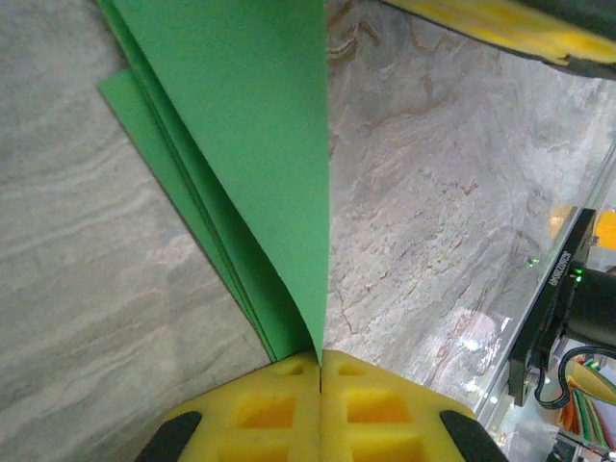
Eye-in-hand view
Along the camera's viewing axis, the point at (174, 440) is 2 inches out.
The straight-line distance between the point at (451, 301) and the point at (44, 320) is 6 inches.
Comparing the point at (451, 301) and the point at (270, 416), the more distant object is the point at (451, 301).
